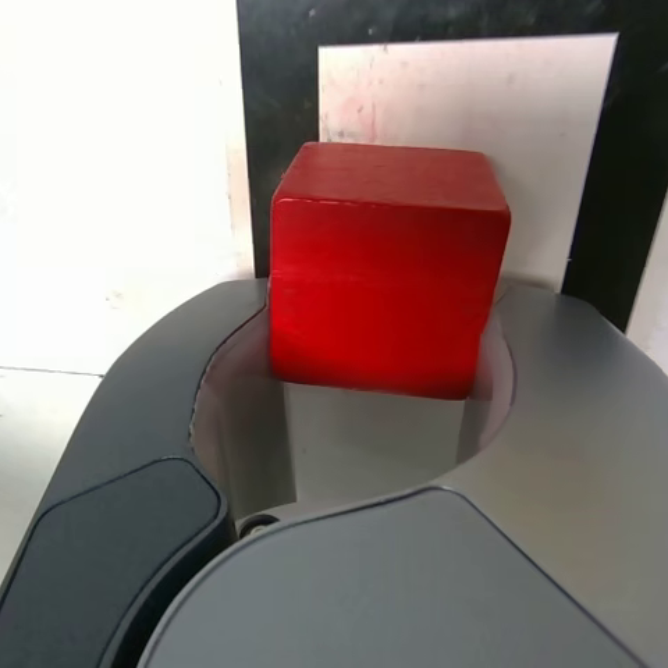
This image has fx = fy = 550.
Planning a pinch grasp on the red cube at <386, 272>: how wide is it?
1.6 inches
